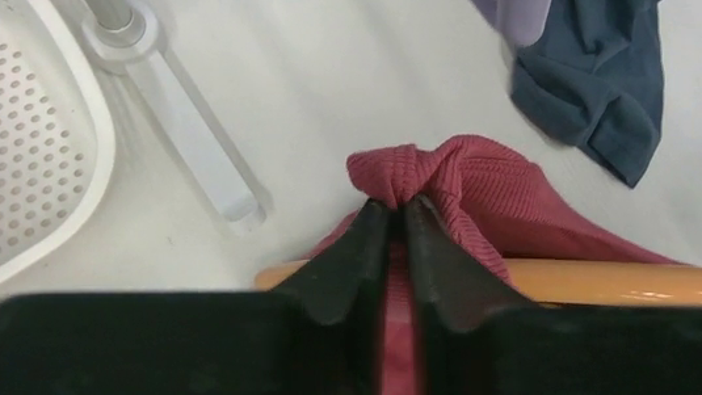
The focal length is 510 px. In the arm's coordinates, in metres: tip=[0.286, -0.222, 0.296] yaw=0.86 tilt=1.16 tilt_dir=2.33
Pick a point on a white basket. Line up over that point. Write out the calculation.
White basket: pixel (41, 138)
Where the gripper would land: (397, 205)
Offset right in the picture ≈ -0.221 m
Offset up in the picture ≈ 0.084 m
Picture right, in the arm's axes = (cos(yaw), sin(yaw)) = (cos(0.86), sin(0.86)) = (0.652, 0.758)
Picture up, in the arm's axes = (-sin(yaw), cos(yaw)) = (-0.758, 0.652)
Move = offset right × picture right + offset up × picture up = -0.221 × (0.652, 0.758) + 0.084 × (-0.758, 0.652) = (-0.208, -0.113) m
Target = tip + move = (0.286, -0.222) + (-0.208, -0.113) = (0.078, -0.335) m
Distance to move = √((-0.208)² + (-0.113)²) = 0.237 m
Lined up already (within 0.02 m)? 0.237 ≥ 0.02, so no
